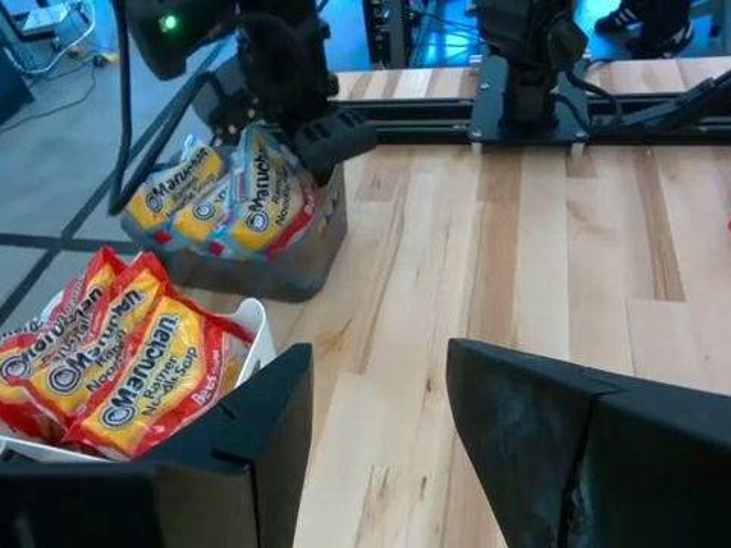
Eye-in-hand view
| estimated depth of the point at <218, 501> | 45 millimetres |
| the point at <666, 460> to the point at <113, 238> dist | 2079 millimetres |
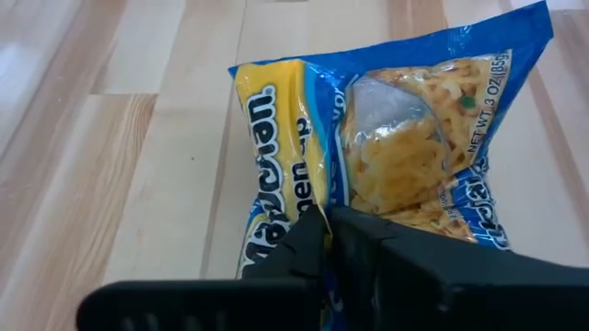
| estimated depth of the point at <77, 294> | 107 millimetres |
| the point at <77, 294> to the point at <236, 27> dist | 131 millimetres |
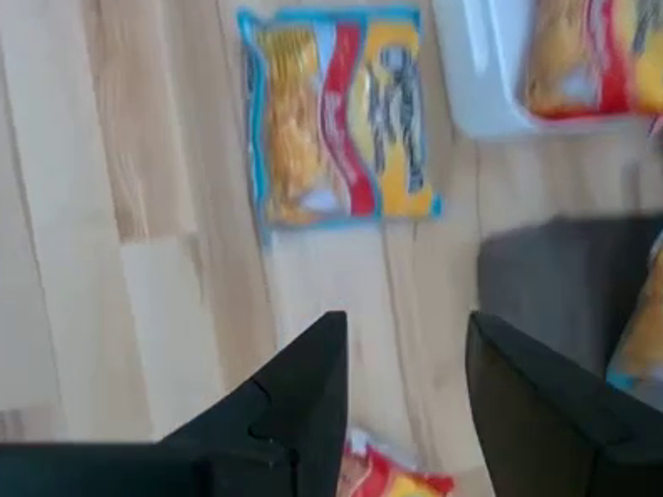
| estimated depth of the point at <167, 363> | 321 millimetres |
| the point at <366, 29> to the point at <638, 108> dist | 169 millimetres |
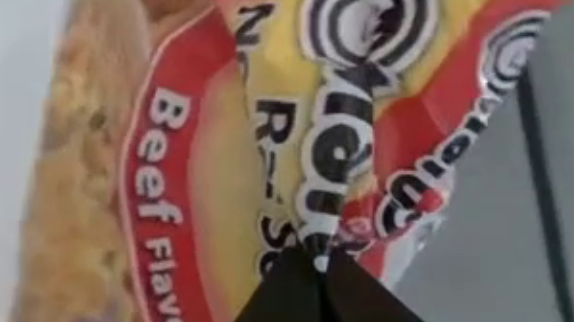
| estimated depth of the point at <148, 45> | 136 millimetres |
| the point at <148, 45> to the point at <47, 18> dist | 111 millimetres |
